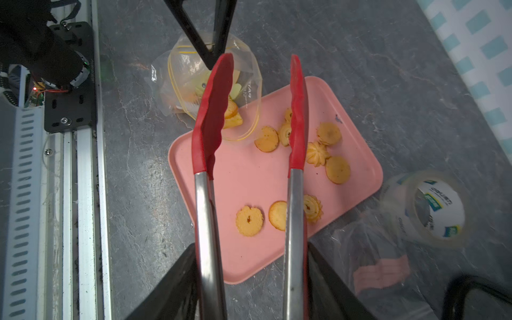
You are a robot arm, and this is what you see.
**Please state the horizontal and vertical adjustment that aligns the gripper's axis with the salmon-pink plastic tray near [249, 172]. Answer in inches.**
Left 0.2in and down 2.6in

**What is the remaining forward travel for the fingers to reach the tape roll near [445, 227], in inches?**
Approx. 5.3in

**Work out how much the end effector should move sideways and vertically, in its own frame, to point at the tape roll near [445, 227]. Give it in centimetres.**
Right 28.9cm and down 12.3cm

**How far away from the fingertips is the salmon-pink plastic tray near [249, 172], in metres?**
Approx. 0.198m

